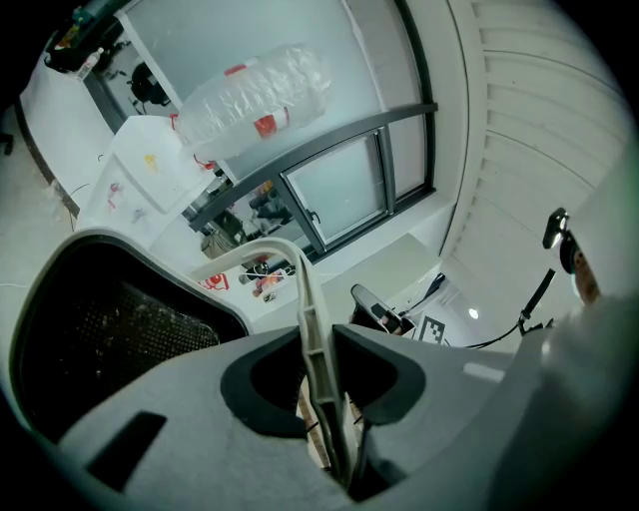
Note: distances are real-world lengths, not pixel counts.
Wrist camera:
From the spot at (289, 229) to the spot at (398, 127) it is 1.33 metres.
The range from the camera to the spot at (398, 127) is 0.95 metres.
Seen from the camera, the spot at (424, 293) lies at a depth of 1.38 metres.
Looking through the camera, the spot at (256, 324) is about 1.27 metres away.
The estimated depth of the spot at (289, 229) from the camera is 1.40 metres.
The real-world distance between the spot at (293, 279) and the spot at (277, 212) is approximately 0.65 metres.
